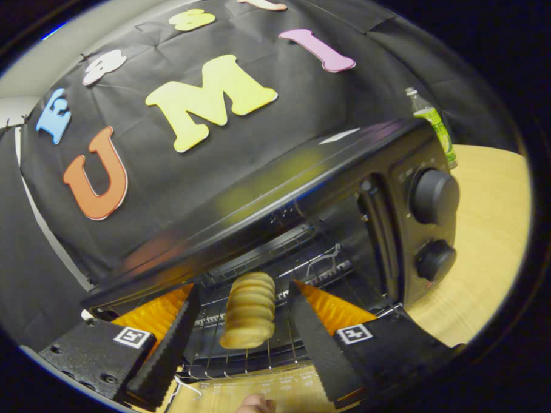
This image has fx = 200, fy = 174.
Question: Work out whether pixel (116, 252) or the toaster oven seen at (335, 200) is the more distant one.
Answer: It would be pixel (116, 252).

Question: Pixel (185, 184) or pixel (346, 316): which one is nearer the camera?
Answer: Closer: pixel (346, 316)

Question: What's the distance between the toaster oven seen at (335, 200) and pixel (116, 252)?
Answer: Straight line: 69.9 cm.

